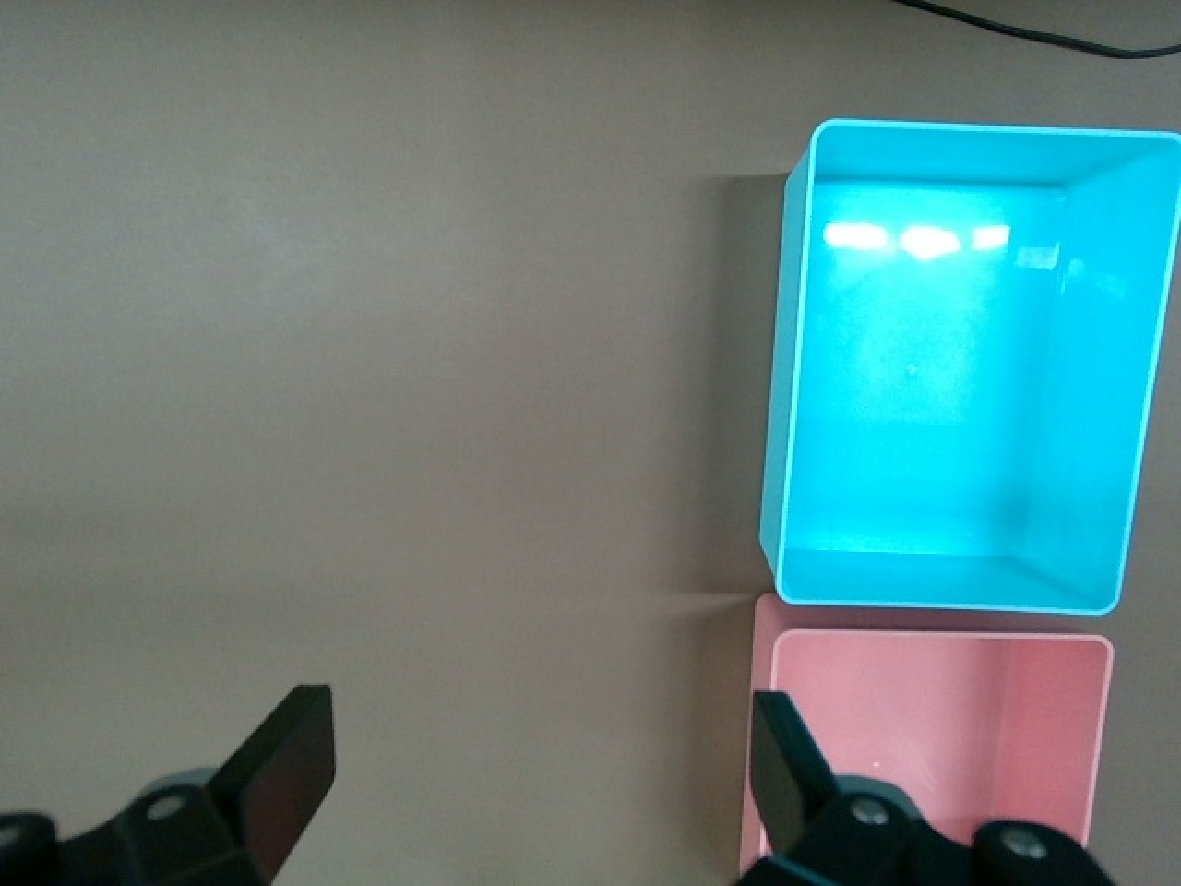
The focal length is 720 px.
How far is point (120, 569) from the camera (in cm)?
59.3
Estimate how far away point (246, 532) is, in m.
0.59
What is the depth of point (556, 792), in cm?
61.8
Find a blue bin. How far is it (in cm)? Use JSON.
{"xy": [973, 272], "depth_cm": 55.8}
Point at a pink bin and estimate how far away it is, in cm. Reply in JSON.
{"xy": [982, 720], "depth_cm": 60.2}
